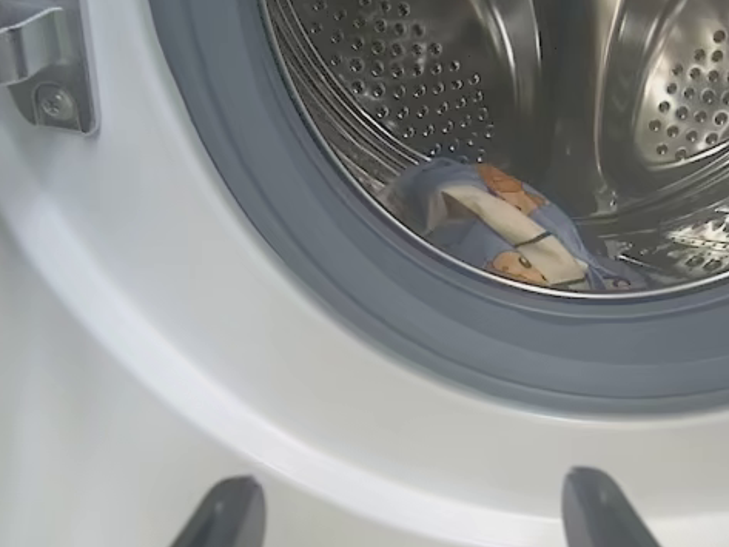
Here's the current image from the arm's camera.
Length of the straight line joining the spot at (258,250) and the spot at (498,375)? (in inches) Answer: ~4.3 in
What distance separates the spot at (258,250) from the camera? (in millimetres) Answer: Roughly 290 mm.
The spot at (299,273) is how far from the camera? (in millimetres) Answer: Estimated at 293 mm.
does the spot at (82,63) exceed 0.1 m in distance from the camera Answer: yes
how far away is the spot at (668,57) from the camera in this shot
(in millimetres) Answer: Looks like 554 mm.
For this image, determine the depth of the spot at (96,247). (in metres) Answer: I'd estimate 0.296 m.
